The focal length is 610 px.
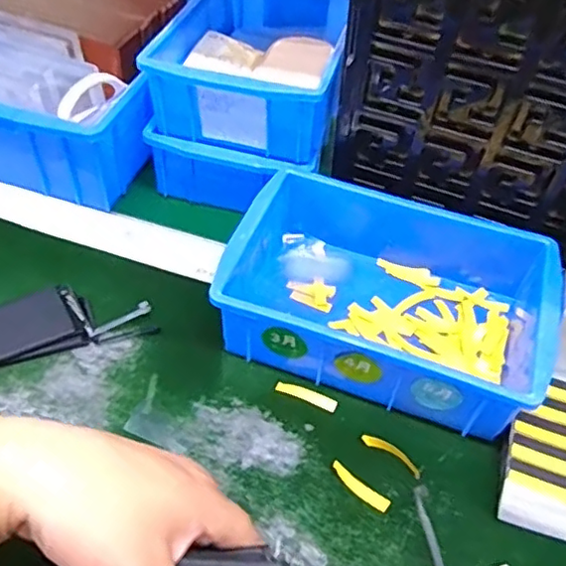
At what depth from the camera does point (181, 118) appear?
1.446ft

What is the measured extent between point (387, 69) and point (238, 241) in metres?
0.138

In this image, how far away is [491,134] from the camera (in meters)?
0.374

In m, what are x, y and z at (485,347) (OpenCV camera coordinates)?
(0.135, 0.043, 0.405)

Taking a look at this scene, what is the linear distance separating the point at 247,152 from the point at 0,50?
218 millimetres

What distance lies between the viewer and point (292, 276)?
1.450 ft

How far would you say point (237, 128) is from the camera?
43.3cm

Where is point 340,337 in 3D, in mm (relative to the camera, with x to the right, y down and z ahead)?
(32, 31, 343)

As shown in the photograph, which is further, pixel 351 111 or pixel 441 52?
pixel 351 111

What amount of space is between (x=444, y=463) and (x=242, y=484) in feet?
0.396

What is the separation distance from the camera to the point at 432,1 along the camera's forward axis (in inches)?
12.63

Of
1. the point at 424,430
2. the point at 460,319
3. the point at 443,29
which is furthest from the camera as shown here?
the point at 460,319

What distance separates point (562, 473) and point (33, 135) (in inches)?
16.05

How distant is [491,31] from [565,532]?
27.4 centimetres

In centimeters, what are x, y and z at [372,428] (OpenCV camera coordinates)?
(5.5, 8.9, 37.1)

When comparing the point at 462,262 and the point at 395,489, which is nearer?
the point at 395,489

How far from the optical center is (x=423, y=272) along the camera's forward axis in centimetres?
44.6

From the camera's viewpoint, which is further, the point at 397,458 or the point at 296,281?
the point at 296,281

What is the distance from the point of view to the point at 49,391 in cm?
37.7

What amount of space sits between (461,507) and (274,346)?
0.141 metres

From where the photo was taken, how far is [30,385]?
0.379 m

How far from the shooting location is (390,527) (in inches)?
13.13

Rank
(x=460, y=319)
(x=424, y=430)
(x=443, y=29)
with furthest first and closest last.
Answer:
(x=460, y=319) > (x=424, y=430) > (x=443, y=29)
